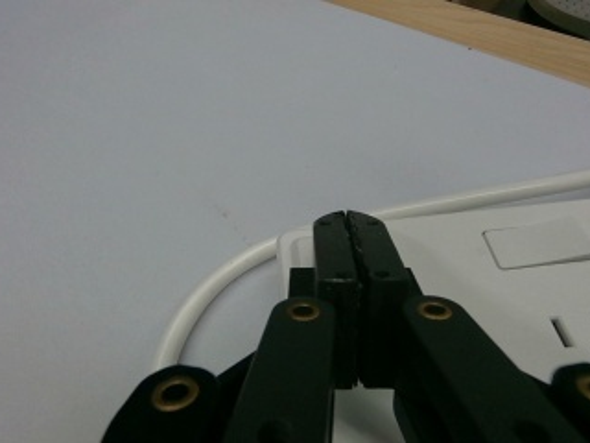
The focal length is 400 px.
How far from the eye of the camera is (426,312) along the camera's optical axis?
2.75 inches

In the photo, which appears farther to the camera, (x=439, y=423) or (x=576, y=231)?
(x=576, y=231)

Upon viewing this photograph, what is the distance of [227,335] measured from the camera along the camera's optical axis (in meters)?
0.129

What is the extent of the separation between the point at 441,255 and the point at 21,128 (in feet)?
0.676

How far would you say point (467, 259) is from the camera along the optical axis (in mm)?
108

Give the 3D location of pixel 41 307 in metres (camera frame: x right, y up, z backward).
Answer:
(-0.086, -0.029, -0.139)

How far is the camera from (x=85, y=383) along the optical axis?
12.2cm

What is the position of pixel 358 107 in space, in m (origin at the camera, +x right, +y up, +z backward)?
(0.032, 0.056, -0.198)

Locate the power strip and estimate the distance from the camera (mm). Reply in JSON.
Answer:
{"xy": [566, 277], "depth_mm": 107}

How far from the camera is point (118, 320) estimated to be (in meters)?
0.134

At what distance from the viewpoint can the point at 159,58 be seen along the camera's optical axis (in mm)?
235

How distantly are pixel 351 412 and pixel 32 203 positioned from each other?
0.503 ft

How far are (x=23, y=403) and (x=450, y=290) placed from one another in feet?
0.409

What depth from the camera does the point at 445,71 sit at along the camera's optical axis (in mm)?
215

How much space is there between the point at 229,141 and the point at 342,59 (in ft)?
0.287

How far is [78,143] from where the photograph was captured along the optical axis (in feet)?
0.626

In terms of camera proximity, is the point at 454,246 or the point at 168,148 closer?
the point at 454,246

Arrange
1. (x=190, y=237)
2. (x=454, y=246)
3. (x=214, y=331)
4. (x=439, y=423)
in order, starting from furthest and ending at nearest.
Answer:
1. (x=190, y=237)
2. (x=214, y=331)
3. (x=454, y=246)
4. (x=439, y=423)
